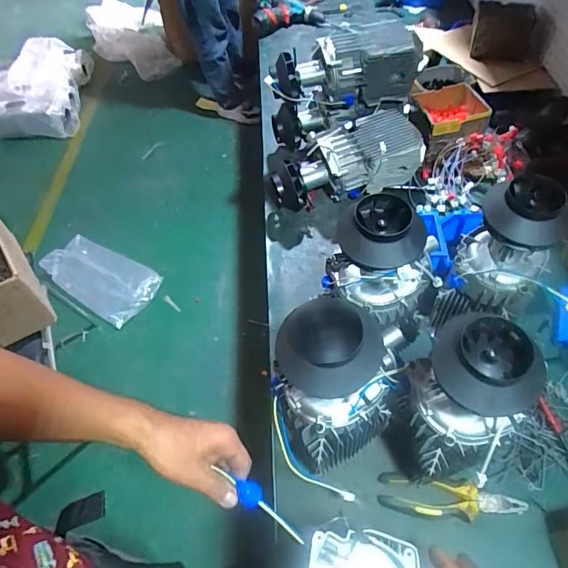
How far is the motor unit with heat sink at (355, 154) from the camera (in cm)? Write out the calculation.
Edge pixels: (266, 183), (424, 143)
Physical size parallel to the image plane ≈ 35.3 cm
Apparent size = √((424 − 266)² + (183 − 143)²) = 163 px
Focal length ≈ 440 px
Distance from the camera = focal length × physical size ÷ apparent size = 440 × 35.3 ÷ 163 = 95.3 cm
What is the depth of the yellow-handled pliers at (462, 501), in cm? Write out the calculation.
Edge pixels: (379, 495), (527, 510)
Physical size parallel to the image plane ≈ 21.3 cm
Apparent size = √((527 − 379)² + (510 − 495)²) = 149 px
Distance from the camera = focal length × physical size ÷ apparent size = 440 × 21.3 ÷ 149 = 62.9 cm
